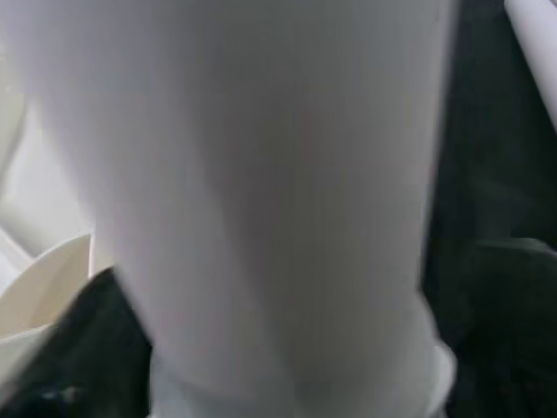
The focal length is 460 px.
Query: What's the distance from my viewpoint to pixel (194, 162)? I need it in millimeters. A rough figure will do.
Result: 61
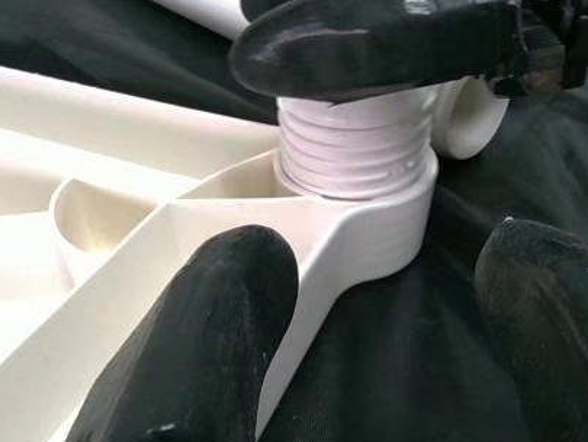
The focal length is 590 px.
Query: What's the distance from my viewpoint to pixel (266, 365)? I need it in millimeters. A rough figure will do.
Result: 84
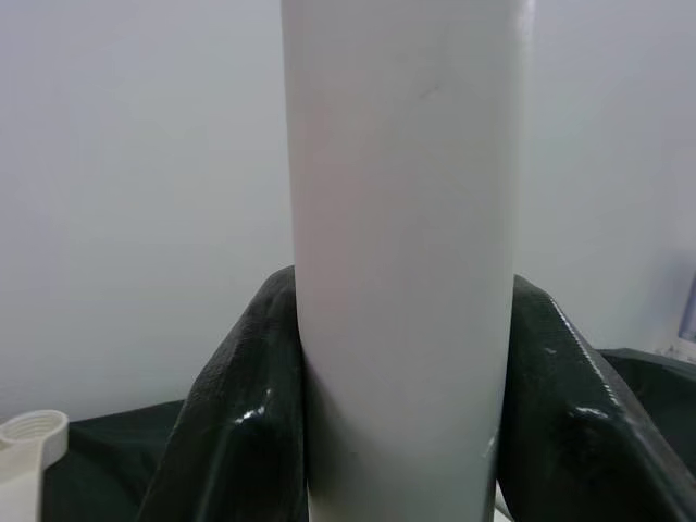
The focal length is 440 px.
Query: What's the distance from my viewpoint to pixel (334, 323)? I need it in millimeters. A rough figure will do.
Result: 62
